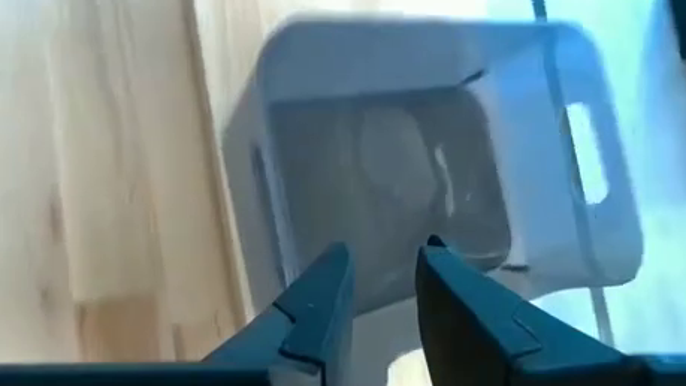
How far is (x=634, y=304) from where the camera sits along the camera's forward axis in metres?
1.89

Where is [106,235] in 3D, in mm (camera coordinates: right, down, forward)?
(-122, 22, 250)

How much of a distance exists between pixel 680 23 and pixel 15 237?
2.90 metres

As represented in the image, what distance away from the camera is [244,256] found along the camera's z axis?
0.28 metres

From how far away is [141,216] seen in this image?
259 mm

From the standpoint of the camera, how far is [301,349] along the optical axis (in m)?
0.06

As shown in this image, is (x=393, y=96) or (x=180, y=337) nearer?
(x=180, y=337)

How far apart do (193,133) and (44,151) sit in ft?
0.25

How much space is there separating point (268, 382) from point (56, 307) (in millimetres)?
246

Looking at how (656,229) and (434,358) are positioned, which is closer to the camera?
(434,358)

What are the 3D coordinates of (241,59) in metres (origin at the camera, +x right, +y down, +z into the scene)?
(-0.062, -0.082, 0.293)

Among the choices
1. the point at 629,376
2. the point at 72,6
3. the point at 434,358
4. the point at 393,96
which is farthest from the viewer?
the point at 393,96

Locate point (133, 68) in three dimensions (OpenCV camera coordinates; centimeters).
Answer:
(-11.6, -6.9, 26.4)

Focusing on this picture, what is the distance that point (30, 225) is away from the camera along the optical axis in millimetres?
234

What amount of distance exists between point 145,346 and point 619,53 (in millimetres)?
2278

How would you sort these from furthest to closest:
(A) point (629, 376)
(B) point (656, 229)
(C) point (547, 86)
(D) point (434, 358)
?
(B) point (656, 229)
(C) point (547, 86)
(D) point (434, 358)
(A) point (629, 376)

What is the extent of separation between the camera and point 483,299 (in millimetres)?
77

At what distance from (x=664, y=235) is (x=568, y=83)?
217.7cm

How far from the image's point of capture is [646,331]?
1.91 metres

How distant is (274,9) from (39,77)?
0.411 feet

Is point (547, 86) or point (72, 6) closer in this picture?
point (72, 6)

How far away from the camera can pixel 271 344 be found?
0.06 metres

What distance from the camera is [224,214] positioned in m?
0.28
